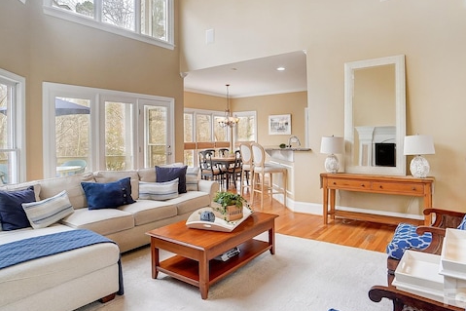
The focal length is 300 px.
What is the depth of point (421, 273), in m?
1.50
